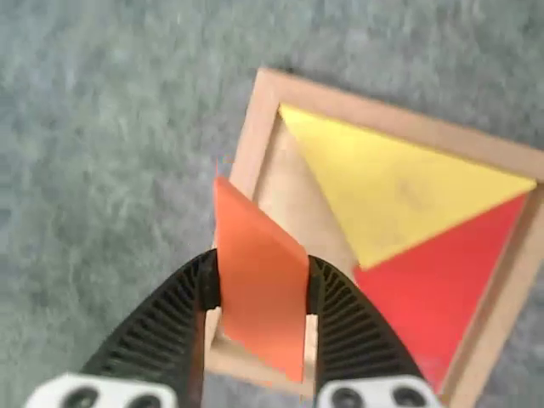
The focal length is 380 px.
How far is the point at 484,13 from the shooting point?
0.136 meters

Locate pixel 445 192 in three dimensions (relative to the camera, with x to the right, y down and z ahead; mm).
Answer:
(60, -4, 139)

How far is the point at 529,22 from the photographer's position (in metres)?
0.135

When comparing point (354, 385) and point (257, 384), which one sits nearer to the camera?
point (354, 385)

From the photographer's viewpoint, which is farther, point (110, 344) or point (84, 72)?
point (84, 72)

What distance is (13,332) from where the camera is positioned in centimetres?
17.5

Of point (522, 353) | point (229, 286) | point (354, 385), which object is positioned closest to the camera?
point (354, 385)

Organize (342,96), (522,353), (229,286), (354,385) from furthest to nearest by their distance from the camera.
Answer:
(522,353) → (342,96) → (229,286) → (354,385)

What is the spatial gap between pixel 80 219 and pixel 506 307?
174 millimetres

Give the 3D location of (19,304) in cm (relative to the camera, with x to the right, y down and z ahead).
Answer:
(-11.6, 4.5, 17.1)

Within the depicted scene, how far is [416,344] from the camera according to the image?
15.3 cm

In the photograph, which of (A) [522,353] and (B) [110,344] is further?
(A) [522,353]

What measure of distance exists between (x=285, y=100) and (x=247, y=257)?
0.195 ft

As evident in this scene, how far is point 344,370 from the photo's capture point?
8.1 cm

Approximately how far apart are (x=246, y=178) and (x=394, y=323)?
3.19 inches

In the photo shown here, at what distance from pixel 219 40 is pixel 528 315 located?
0.538ft

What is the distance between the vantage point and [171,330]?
0.291 feet

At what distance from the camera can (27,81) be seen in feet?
0.491

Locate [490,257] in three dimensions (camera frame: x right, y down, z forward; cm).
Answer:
(7.8, 2.0, 14.3)

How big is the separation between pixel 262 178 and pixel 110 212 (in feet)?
0.214

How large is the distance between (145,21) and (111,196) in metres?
0.069

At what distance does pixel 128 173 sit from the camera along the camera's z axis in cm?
15.5

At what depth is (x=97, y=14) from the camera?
0.143 meters
